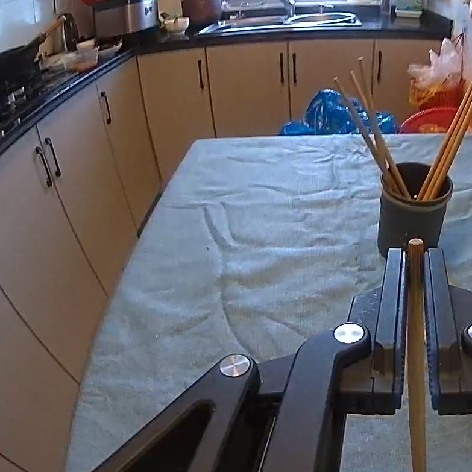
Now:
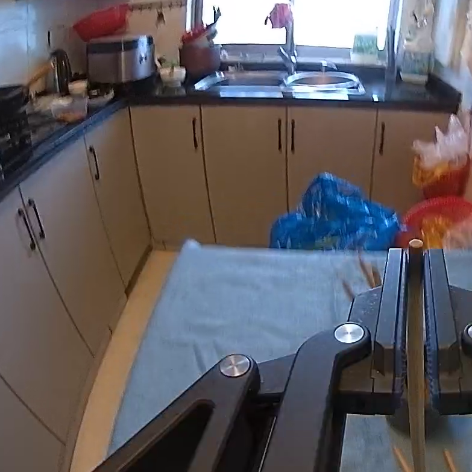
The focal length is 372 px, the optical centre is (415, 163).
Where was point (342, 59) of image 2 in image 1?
[339, 1]
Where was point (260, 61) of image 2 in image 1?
[260, 7]
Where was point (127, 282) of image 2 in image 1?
[139, 225]
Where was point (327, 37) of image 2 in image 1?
out of view
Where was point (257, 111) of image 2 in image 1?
[259, 47]
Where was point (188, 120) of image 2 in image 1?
[194, 62]
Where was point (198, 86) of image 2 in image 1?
[201, 32]
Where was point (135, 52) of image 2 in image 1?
[141, 4]
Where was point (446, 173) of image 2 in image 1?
[441, 91]
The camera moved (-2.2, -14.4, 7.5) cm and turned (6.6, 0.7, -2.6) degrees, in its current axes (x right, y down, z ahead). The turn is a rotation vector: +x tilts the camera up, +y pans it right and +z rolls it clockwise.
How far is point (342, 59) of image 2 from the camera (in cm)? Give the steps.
Same point in image 1: (339, 1)
Lens distortion: too large to triangulate
Depth ~ 193.8 cm
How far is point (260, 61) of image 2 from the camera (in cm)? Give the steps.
Same point in image 1: (260, 7)
Lens distortion: too large to triangulate
Depth ~ 179.5 cm
